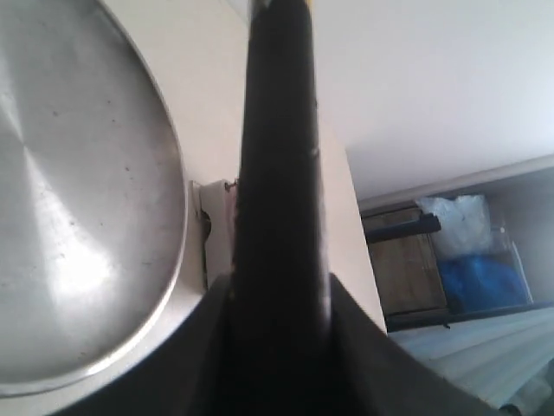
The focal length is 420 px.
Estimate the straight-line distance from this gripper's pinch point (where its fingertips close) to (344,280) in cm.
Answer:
55.8

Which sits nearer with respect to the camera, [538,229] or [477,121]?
[477,121]

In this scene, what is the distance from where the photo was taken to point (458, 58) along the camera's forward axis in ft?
2.276

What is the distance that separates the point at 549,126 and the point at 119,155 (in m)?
1.135

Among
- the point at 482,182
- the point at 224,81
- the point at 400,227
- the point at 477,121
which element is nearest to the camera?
the point at 224,81

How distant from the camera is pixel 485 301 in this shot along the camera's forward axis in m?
3.369

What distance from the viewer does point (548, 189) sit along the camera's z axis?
11.419ft

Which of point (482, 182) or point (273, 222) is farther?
point (482, 182)

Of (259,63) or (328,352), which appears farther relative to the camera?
(259,63)

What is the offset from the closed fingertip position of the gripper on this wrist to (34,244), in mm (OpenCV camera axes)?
(-101, -9, 58)

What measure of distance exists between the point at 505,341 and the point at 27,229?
2206 millimetres

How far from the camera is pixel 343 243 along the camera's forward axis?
0.719m

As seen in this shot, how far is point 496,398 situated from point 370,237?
0.897 meters

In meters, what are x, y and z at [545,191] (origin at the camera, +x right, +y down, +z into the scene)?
(2.185, 0.028, 3.483)

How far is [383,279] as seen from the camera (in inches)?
145.57

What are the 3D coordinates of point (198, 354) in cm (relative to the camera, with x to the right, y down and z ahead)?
(-1.3, 2.8, 7.2)

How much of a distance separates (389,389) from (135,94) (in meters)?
0.235

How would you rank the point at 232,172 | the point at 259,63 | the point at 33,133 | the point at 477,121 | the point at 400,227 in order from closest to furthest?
the point at 259,63 → the point at 33,133 → the point at 232,172 → the point at 477,121 → the point at 400,227

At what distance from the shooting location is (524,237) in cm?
344.9

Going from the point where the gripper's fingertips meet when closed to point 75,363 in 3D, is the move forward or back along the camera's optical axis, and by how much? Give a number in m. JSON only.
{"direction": "forward", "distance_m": 0.047}

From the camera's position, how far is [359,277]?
769 mm

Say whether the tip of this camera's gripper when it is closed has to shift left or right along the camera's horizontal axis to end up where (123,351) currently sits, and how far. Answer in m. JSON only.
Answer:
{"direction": "left", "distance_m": 0.068}

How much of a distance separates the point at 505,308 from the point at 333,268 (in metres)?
1.797

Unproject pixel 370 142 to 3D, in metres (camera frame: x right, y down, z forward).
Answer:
(0.218, -0.106, 0.986)

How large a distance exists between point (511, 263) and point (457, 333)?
1.733 meters

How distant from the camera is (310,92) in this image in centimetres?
10.2

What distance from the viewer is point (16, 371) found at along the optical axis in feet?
0.479
